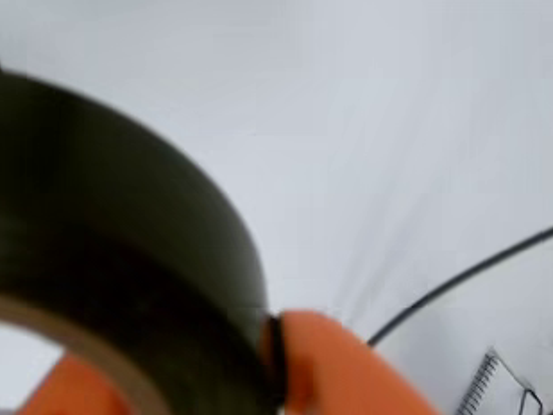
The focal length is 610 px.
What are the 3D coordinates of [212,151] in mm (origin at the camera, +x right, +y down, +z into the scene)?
(-33, -29, 308)

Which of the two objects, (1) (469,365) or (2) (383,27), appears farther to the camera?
(1) (469,365)

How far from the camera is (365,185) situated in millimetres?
413

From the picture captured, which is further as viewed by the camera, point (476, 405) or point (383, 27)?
point (476, 405)

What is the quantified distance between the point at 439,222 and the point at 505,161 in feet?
0.33

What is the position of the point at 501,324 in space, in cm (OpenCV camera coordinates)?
(22.7, 11.8, 65.2)

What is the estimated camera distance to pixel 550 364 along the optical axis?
78.5 cm

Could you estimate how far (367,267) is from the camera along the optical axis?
1.452ft

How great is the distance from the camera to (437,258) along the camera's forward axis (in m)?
0.51

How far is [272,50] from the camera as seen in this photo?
12.59 inches

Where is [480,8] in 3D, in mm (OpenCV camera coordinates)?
(146, -144, 449)

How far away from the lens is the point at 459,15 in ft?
1.42

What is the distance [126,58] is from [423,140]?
0.26m

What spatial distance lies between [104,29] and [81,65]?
0.72 inches

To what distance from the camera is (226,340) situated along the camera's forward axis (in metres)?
0.07

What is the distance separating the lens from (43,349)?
0.27 meters

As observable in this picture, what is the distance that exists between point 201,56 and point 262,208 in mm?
99

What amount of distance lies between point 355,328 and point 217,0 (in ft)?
0.87

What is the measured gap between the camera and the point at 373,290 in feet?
1.50

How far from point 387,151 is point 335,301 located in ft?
0.35
